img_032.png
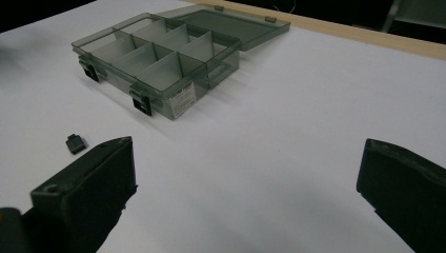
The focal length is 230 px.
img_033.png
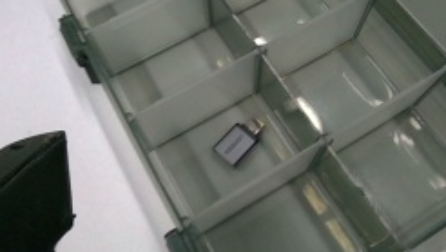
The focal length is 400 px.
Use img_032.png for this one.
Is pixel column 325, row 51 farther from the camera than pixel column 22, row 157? Yes
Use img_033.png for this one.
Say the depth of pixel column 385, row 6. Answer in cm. It's roughly 18.0 cm from the lens.
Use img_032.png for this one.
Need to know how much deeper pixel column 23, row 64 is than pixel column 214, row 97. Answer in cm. Around 10.5 cm, I think.
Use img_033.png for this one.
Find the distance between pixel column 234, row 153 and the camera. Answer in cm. I'd estimate 19.1 cm.
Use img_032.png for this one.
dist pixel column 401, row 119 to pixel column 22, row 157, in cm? Straight line: 38.6 cm.
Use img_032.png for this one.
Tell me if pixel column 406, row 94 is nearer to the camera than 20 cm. No
